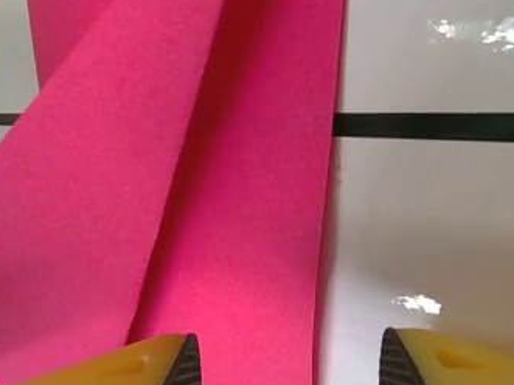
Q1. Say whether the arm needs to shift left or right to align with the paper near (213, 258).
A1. left

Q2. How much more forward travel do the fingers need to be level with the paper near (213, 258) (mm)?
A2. 31

